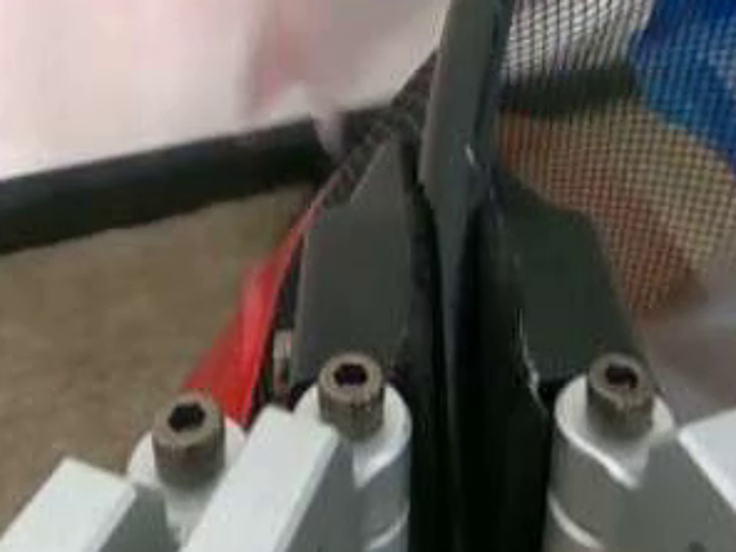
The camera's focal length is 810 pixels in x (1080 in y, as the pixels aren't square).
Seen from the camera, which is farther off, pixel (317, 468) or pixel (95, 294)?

Pixel (95, 294).

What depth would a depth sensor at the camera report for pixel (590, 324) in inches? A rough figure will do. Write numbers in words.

Four inches.

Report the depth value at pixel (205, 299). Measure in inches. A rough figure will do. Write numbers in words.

Nineteen inches.

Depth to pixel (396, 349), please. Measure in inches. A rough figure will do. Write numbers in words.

Four inches.

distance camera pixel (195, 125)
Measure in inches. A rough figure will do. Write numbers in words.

Seventeen inches.

